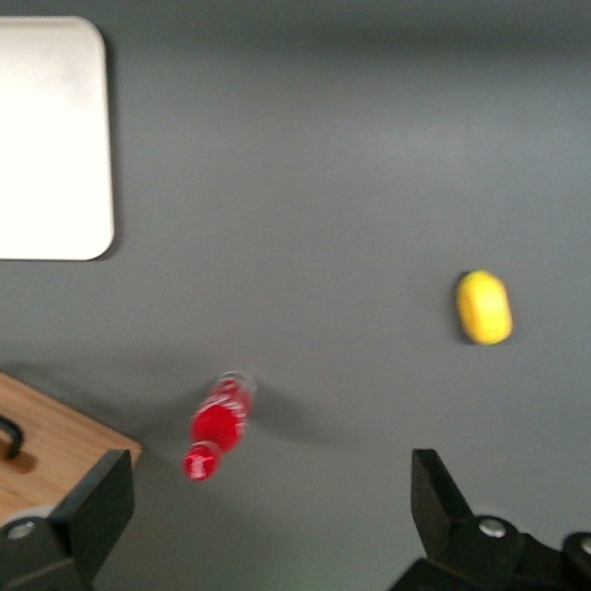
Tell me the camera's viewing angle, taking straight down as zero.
9°
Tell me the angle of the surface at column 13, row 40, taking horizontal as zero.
0°
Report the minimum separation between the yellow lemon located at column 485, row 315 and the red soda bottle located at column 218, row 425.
10.0 inches
